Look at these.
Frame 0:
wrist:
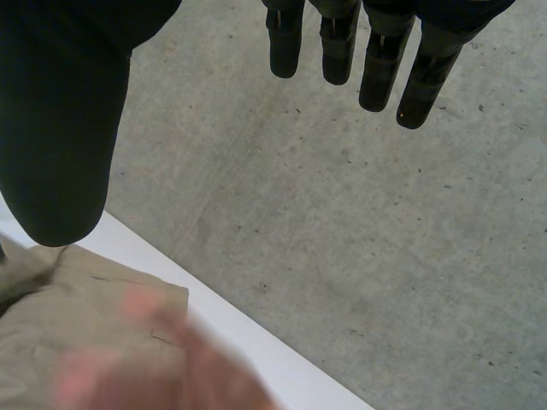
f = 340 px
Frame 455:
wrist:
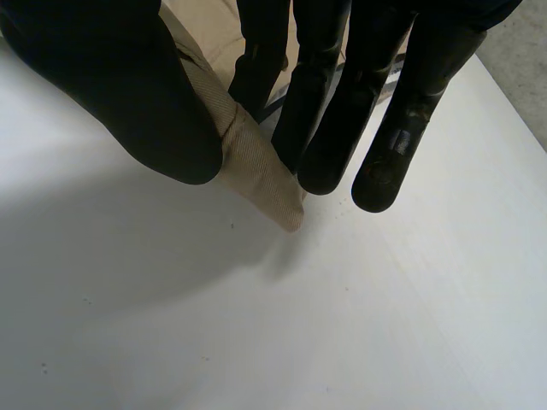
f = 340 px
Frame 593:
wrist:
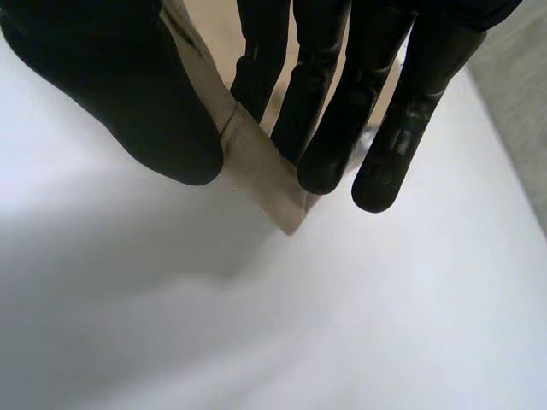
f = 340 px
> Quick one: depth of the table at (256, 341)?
Roughly 215mm.
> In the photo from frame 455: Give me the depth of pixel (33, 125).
Roughly 134mm.
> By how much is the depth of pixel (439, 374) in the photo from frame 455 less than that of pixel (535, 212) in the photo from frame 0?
400mm.
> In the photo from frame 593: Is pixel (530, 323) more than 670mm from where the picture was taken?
No.
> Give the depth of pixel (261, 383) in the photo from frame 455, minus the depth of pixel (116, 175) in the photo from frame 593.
-67mm.
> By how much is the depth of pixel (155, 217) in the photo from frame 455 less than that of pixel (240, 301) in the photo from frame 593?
75mm.
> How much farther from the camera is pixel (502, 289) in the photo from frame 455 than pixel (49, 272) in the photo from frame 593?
105mm.
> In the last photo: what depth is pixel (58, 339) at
Roughly 161mm.
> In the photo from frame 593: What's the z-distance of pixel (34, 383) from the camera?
Roughly 152mm.
